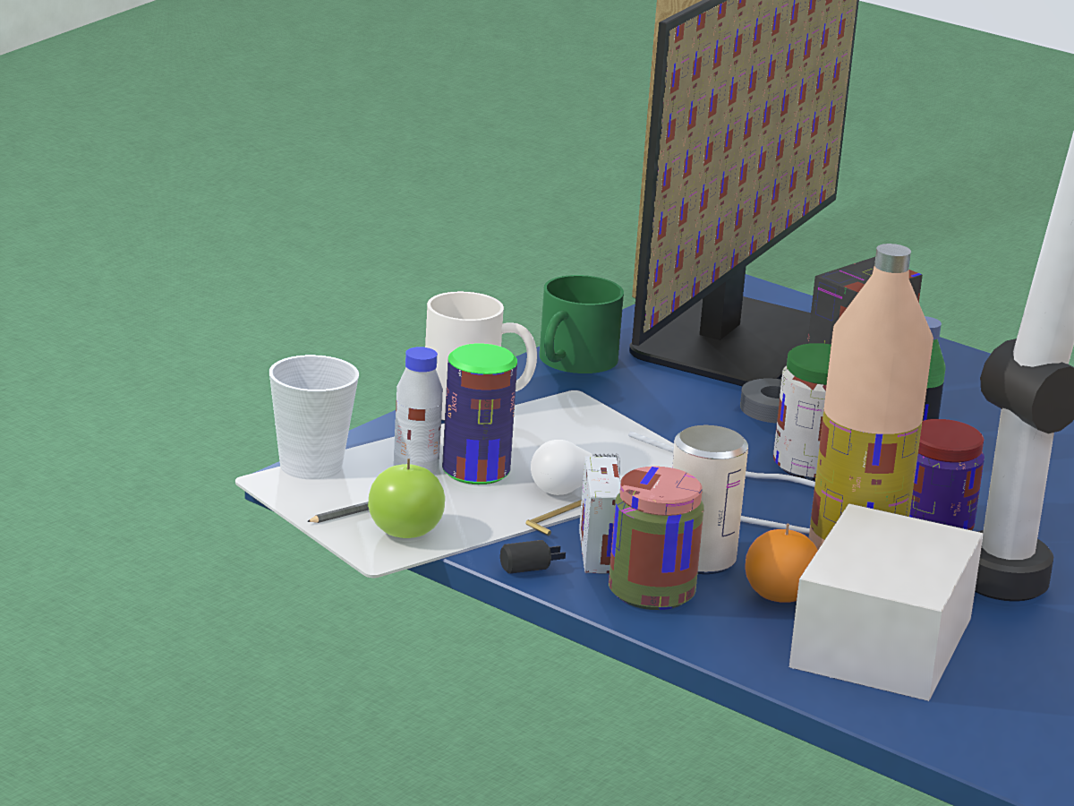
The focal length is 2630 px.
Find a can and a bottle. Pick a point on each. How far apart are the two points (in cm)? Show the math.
Can: at (479, 414), depth ≈ 247.6 cm
Bottle: at (873, 398), depth ≈ 229.4 cm
Offset across the image ≈ 34.9 cm
Depth offset = 247.6 - 229.4 = 18.2 cm
Total distance = √(offset across the image² + depth offset²) = √(34.9² + 18.2²) = 39.4 cm
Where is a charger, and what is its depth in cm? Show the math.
Position in the image: (529, 556)
Edge pixels: (500, 559), (565, 552)
Apparent size = √((565 - 500)² + (559 - 552)²) = 65 px
Physical size ≈ 6.1 cm
Depth = focal length × physical size / apparent size = 2630 × 6.1 / 65 = 246.8 cm
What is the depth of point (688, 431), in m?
2.37
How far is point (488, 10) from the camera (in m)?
7.04
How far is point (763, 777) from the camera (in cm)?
359.9
